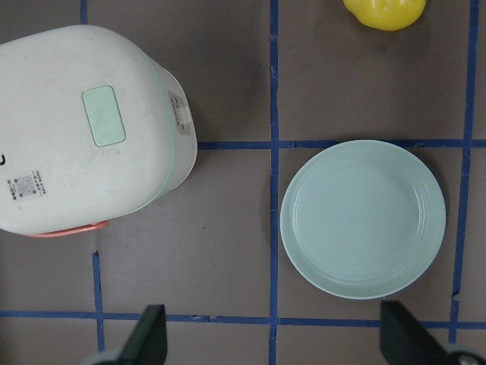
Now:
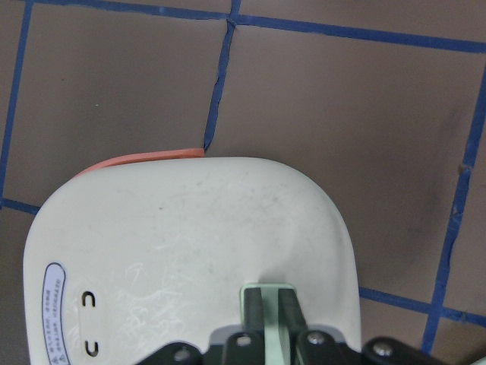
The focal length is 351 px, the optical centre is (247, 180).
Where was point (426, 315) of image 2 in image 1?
[269, 150]
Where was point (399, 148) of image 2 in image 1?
[225, 33]
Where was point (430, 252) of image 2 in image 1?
[262, 104]
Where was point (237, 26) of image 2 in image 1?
out of view
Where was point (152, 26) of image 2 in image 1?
out of view
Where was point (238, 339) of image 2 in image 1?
on the gripper
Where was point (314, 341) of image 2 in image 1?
on the gripper
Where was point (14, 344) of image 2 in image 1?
out of view
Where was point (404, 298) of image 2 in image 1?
[253, 141]
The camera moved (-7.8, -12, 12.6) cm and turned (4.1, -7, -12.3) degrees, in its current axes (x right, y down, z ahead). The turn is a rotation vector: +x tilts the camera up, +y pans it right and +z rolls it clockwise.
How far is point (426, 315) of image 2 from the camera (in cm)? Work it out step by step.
Same point in image 1: (269, 150)
Lens distortion: small
Without the rotation = (269, 150) rotated by (-4.1, 7, 12.3) degrees = (315, 185)
Shift in y = 185 − 315 = -130 px
Pixels from centre = 185 − 180 = 5 px
Depth = (focal length × move down − pixels from centre × move ahead) ÷ shift = (351 × (-12) − 5 × 12.6) ÷ (-130) = (-4212 − 63) ÷ (-130) = -4275 ÷ (-130) = 32.9 cm
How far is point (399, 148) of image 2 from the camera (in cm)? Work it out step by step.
Same point in image 1: (225, 33)
Lens distortion: small
Without the rotation = (225, 33) rotated by (-4.1, 7, 12.3) degrees = (296, 64)
Shift in x = 296 − 399 = -103 px
Pixels from centre = 296 − 247 = 49 px
Depth = (focal length × move right − pixels from centre × move ahead) ÷ shift = (351 × (-7.8) − 49 × 12.6) ÷ (-103) = (-2737.8 − 617.4) ÷ (-103) = -3355.2 ÷ (-103) = 32.6 cm
